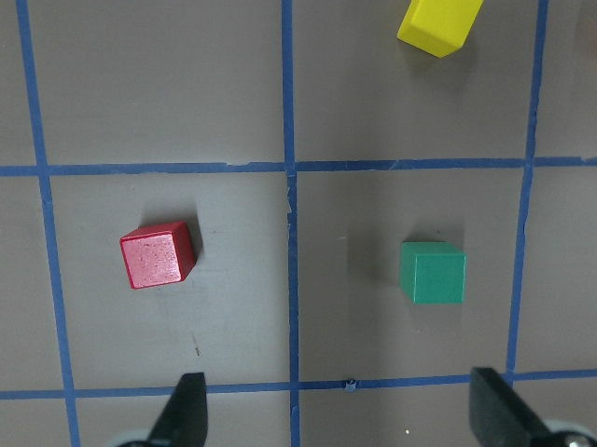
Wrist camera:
Prompt: Which appears later when sweeping across the photo from left to right, the red block at column 159, row 253 or the green block at column 432, row 265?
A: the green block
B: the red block
Response: A

Prompt: Which way, left or right, would the red block at column 159, row 253 travel in the picture if someone kicked it straight at the green block at column 432, row 265?
A: left
B: right
Response: B

